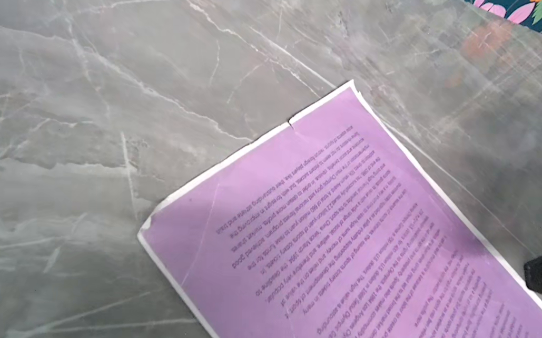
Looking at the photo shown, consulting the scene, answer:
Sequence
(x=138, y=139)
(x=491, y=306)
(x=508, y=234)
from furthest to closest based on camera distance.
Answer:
(x=508, y=234) > (x=491, y=306) > (x=138, y=139)

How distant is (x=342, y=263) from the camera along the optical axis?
225mm

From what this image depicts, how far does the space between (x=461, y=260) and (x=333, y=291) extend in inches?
4.77

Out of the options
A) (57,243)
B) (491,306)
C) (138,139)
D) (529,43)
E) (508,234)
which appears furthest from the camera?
(529,43)

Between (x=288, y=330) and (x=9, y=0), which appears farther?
(x=9, y=0)

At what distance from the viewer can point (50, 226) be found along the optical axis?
180 millimetres

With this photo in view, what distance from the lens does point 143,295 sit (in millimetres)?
179

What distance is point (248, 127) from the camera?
24.9 cm

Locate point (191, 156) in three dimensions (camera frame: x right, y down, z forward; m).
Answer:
(-0.047, -0.007, 0.223)

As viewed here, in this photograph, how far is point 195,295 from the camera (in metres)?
0.187

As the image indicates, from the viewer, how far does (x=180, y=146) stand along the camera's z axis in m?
0.224

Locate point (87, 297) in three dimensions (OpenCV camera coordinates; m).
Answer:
(-0.082, 0.055, 0.172)

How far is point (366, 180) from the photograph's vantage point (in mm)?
266

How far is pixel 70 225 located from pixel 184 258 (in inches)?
2.18

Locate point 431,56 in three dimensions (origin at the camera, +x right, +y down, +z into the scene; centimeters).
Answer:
(18.7, -12.2, 38.9)

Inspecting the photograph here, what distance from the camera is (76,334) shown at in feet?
0.538

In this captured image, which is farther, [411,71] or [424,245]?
[411,71]

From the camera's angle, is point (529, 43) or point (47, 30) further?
point (529, 43)

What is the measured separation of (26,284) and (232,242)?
0.306 ft

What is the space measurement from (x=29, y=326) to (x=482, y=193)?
338 millimetres

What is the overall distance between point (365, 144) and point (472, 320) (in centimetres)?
14.5

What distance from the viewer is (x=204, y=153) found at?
22.7cm

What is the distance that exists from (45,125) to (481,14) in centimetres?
56.6
